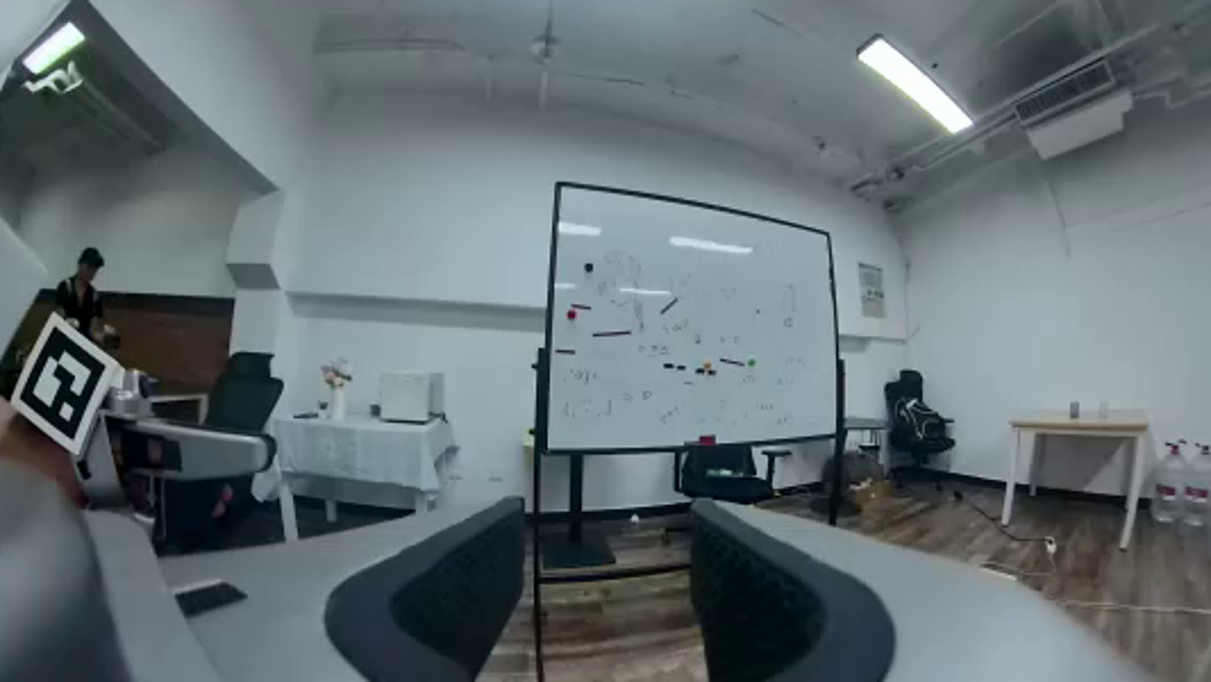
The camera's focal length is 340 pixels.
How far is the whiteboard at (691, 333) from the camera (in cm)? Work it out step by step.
Real size ≈ 92.3 cm
Endpoints: (689, 445), (694, 204)
Apparent size = sqrt((694 - 689)^2 + (445 - 204)^2) = 241 px
Depth = focal length * real size / apparent size = 340 * 92.3 / 241 = 130.2 cm
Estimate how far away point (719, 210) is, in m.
1.321
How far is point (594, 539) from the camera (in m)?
2.117
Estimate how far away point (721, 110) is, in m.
2.531
